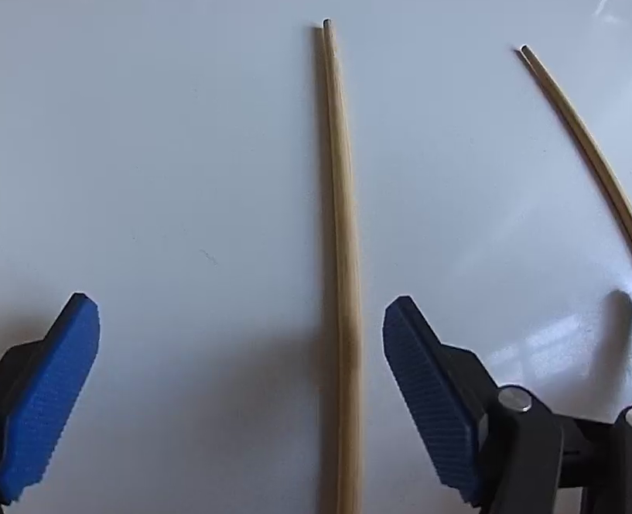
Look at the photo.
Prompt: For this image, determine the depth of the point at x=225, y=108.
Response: 0.167 metres.

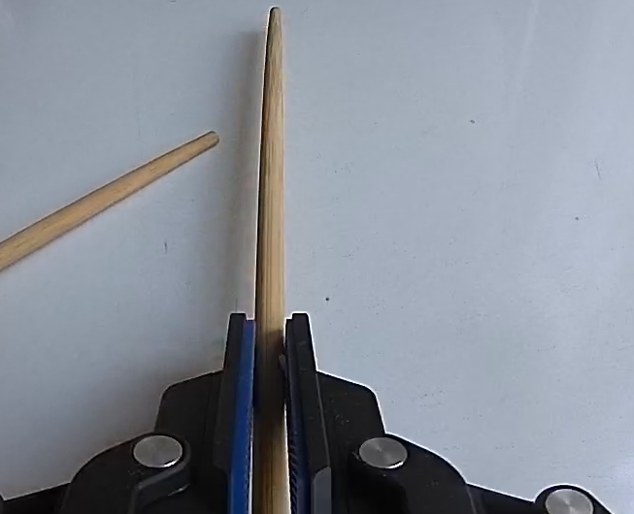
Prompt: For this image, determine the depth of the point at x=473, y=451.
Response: 0.126 metres.

